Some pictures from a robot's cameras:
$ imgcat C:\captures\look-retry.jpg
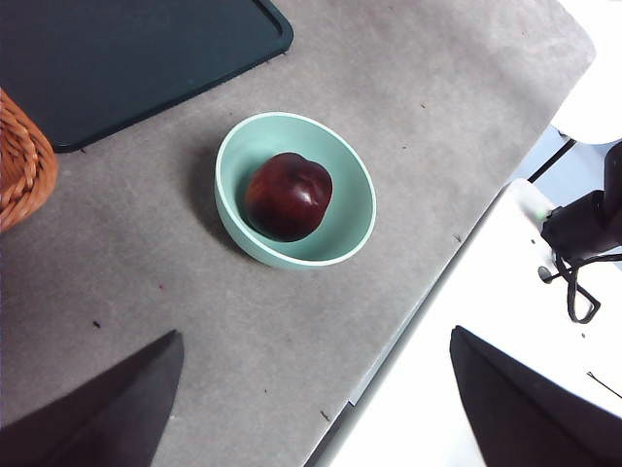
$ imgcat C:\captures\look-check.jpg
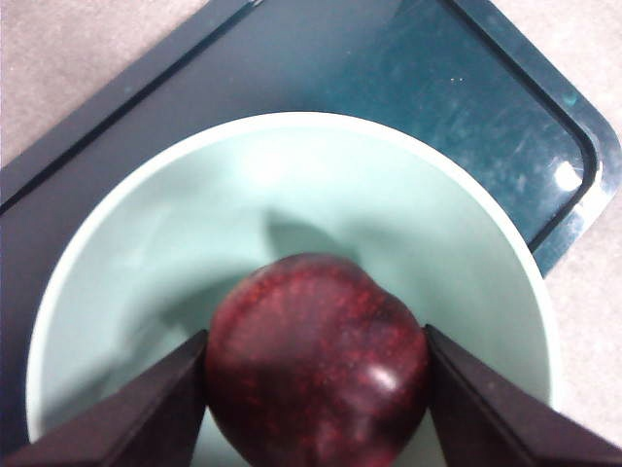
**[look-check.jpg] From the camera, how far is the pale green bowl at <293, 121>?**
118 millimetres.

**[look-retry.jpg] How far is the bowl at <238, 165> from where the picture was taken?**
334 millimetres.

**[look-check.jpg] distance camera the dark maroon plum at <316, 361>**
90 millimetres.

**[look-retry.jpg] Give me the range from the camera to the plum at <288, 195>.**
300 millimetres.

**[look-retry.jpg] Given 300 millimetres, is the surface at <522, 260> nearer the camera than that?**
No.

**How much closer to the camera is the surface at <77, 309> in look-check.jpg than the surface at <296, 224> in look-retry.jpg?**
198 millimetres.

